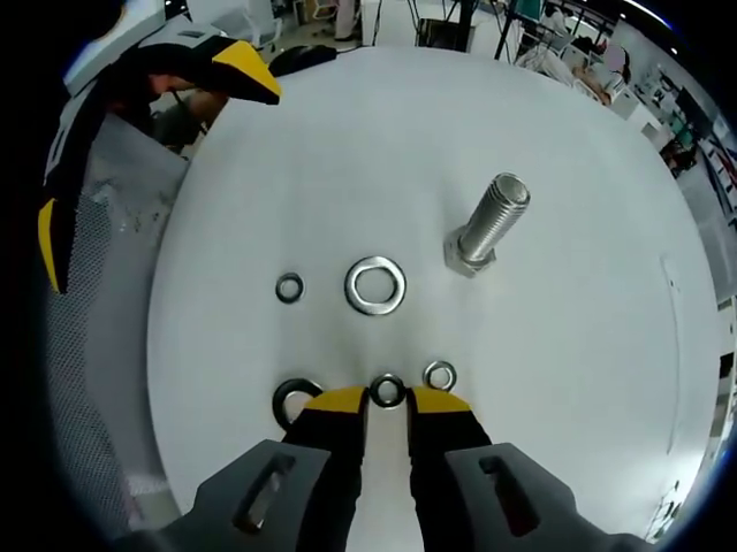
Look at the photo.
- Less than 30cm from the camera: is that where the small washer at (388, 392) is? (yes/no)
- Yes.
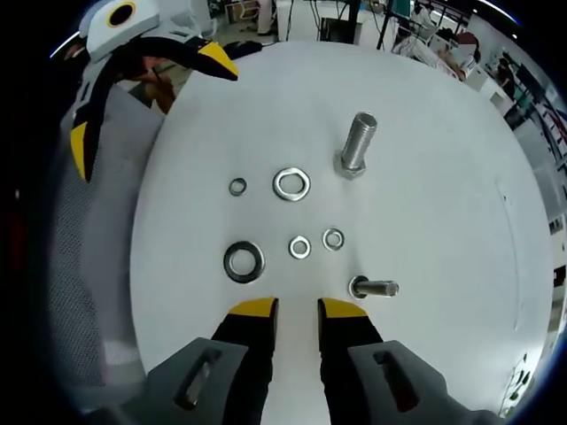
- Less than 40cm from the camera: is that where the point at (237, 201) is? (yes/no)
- Yes.
